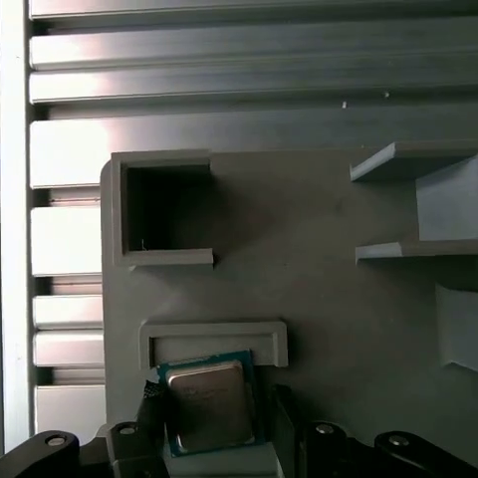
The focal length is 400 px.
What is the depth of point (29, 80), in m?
0.183
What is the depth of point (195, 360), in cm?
15.8
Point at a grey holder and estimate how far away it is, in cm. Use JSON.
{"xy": [456, 179], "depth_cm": 14.0}
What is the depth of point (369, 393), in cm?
16.4
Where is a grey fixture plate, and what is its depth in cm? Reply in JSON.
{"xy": [286, 216], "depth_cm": 16.8}
